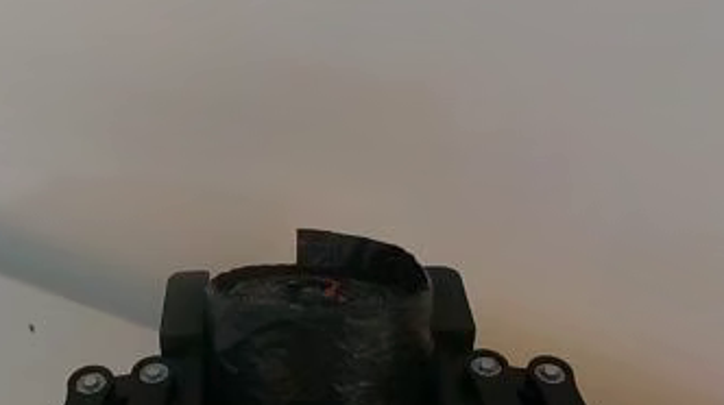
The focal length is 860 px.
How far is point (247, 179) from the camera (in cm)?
21.6
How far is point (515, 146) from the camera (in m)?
0.183
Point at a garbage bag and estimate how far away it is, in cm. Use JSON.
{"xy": [317, 375], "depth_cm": 15.2}
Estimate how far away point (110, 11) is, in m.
0.181
